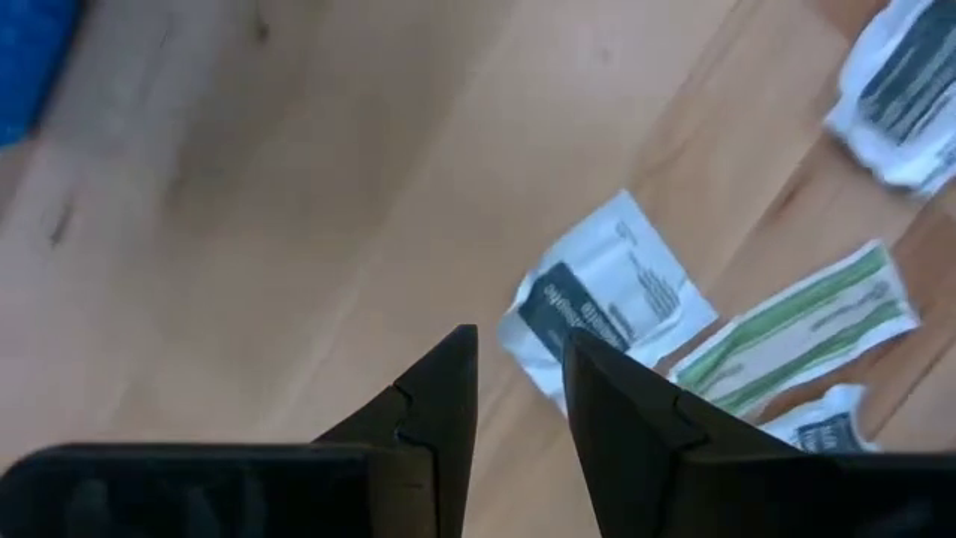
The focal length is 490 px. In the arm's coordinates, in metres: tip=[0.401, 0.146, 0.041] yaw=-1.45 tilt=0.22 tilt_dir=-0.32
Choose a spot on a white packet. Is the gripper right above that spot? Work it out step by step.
White packet: pixel (608, 284)
Where the gripper would land: (504, 319)
Error right in the picture ~ 0.031 m
Error up in the picture ~ 0.010 m
Picture right, in the arm's axes = (cos(yaw), sin(yaw)) = (cos(-1.45), sin(-1.45)) = (0.121, -0.993)
Picture up, in the arm's axes = (-sin(yaw), cos(yaw)) = (0.993, 0.121)
Move = error right * picture right + error up * picture up = 0.031 * (0.121, -0.993) + 0.010 * (0.993, 0.121) = (0.014, -0.030) m
Goal = tip + move = (0.401, 0.146) + (0.014, -0.030) = (0.415, 0.116) m
Length of the move = sqrt(0.014**2 + (-0.030)**2) = 0.033 m
Lined up (within 0.02 m)? 0.033 >= 0.02, so no
